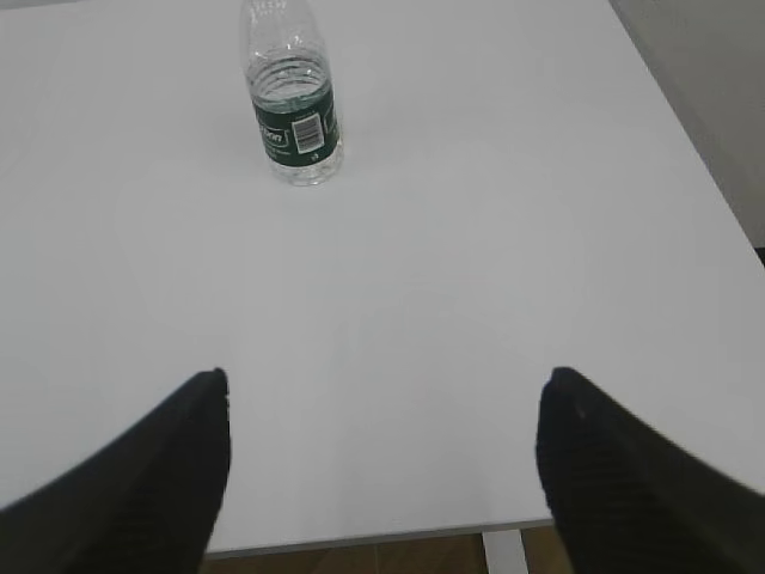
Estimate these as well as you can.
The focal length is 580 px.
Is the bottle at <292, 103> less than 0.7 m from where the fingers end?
Yes
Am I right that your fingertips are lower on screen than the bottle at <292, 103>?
Yes
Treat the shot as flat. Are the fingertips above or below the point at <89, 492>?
Above
